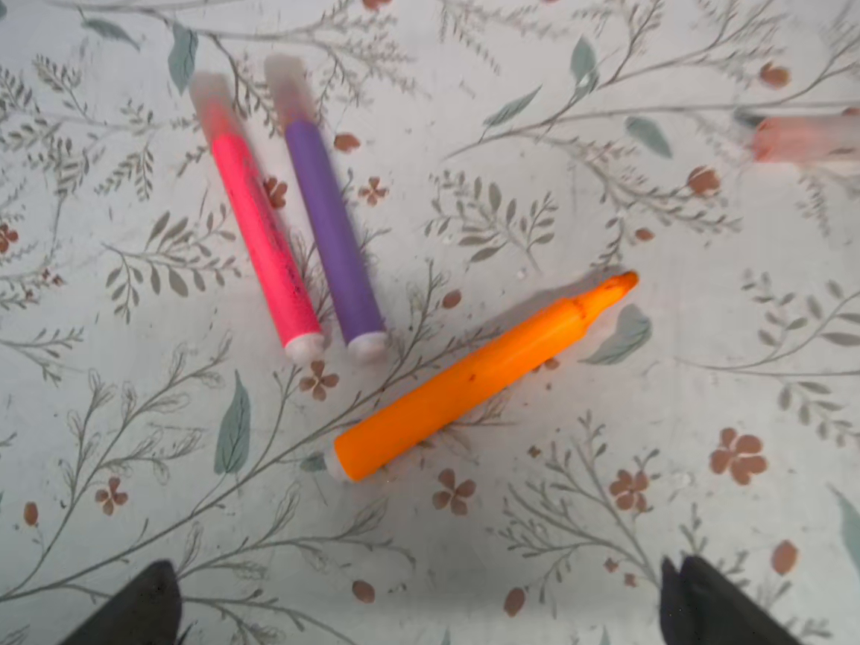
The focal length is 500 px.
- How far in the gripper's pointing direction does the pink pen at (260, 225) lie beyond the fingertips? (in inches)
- 5 inches
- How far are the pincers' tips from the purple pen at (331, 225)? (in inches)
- 5 inches
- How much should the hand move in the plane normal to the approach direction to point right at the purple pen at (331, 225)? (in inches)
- left 1 inch, up 1 inch
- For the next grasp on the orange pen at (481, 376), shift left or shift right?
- right
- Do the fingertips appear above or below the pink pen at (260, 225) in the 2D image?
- below
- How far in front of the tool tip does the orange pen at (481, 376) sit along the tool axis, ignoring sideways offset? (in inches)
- 3 inches
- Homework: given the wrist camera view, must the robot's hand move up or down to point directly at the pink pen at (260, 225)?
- up
